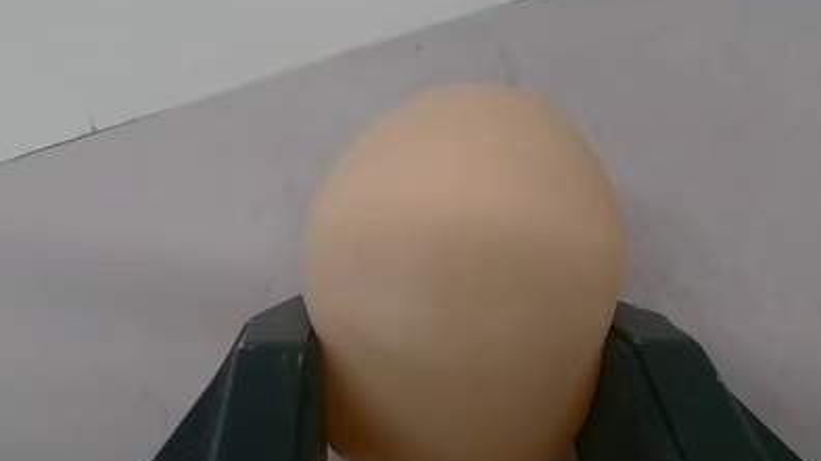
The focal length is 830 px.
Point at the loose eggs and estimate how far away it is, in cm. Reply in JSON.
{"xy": [462, 282], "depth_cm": 7.8}
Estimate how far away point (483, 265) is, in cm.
7.8
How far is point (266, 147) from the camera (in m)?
0.127
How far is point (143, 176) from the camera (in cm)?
12.7
